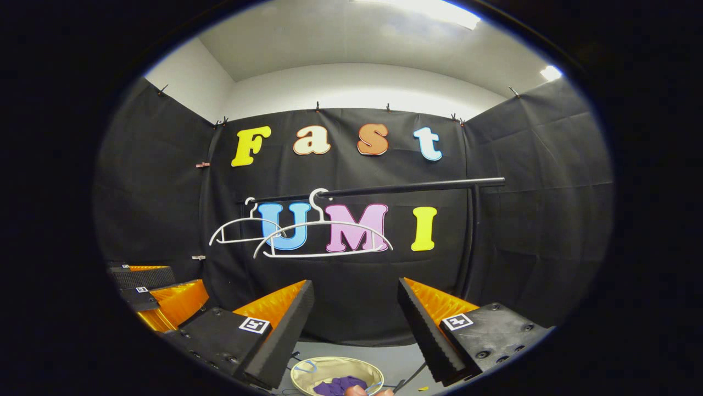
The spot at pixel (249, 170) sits 94.5 centimeters from the camera.
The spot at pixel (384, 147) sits 103.9 centimeters from the camera.
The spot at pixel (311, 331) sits 88.7 centimeters from the camera.
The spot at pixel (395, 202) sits 101.0 centimeters from the camera.
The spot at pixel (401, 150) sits 104.4 centimeters from the camera.
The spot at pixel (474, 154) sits 102.1 centimeters from the camera.
